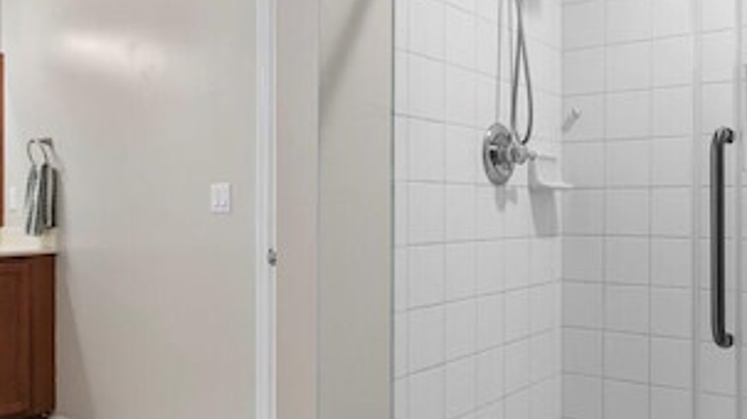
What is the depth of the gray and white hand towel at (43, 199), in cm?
364.8
